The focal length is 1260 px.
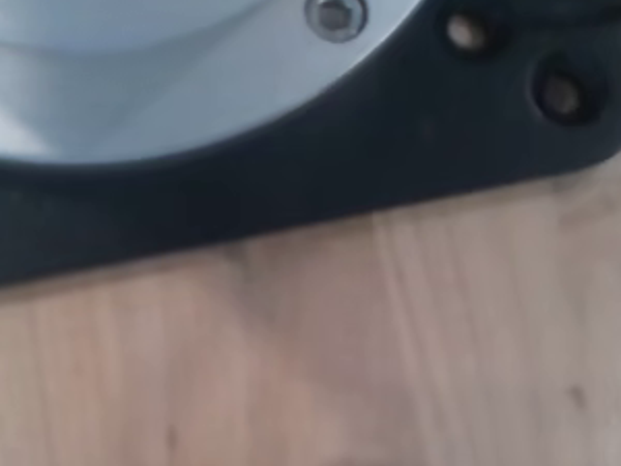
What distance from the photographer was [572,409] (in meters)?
0.19

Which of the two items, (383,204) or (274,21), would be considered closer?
(274,21)

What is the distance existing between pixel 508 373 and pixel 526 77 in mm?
44

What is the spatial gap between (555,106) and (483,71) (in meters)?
0.01

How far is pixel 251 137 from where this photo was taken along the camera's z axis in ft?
0.55

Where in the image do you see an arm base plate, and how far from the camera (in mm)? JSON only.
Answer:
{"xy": [301, 139], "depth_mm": 166}

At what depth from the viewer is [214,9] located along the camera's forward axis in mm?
126

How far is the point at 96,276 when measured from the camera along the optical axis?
0.596 ft

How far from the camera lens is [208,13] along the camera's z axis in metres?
0.13

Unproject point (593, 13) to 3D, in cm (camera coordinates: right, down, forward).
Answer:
(4.2, -3.3, 18.7)

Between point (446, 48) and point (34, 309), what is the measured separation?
68mm

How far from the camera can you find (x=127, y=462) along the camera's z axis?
0.589ft

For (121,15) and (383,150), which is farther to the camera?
(383,150)

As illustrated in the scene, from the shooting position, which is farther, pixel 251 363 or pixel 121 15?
pixel 251 363

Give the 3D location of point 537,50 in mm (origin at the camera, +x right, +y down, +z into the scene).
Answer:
(34, -27, 186)

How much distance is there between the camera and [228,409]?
0.18 m

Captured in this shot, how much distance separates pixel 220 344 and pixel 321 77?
0.139 feet

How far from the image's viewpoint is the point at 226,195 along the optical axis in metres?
0.16
